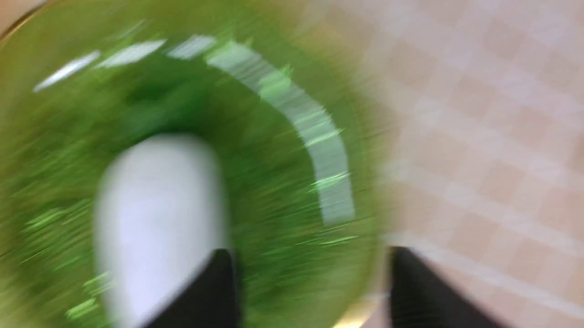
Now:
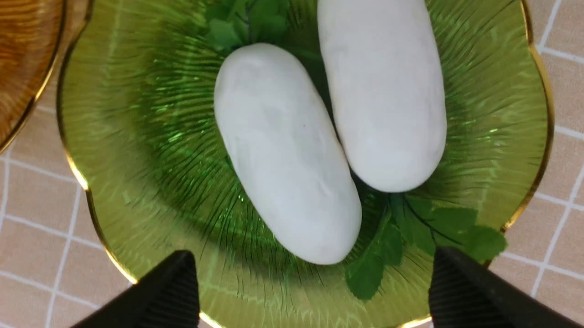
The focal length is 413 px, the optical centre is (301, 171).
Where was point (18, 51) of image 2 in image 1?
out of view
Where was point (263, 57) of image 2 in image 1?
[146, 157]
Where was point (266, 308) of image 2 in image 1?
out of view
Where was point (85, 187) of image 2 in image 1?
out of view
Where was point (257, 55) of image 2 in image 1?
[139, 154]
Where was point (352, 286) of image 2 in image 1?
out of view
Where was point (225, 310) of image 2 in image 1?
out of view
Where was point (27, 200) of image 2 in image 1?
out of view
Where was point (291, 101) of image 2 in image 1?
[169, 203]
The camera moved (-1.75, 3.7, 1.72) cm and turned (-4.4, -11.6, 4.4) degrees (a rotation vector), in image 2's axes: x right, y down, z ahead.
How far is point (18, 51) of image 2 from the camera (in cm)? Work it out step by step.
Match in image 1: out of view, so can't triangulate
Estimated depth ~ 24.3 cm
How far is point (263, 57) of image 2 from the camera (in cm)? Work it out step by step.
Match in image 1: (146, 157)
Lens distortion: small
Without the rotation = (146, 157) rotated by (4.4, 11.6, -4.4) degrees = (234, 135)
Parallax in y = 135 - 57 = 78 px
Pixels from centre = 135 - 171 = -36 px
Depth = (focal length * move down - pixels from centre * move ahead) / parallax = (413 * 3.7 - (-36) * 1.72) / 78 = (1528.1 - (-61.92)) / 78 = 1590.02 / 78 = 20.4 cm
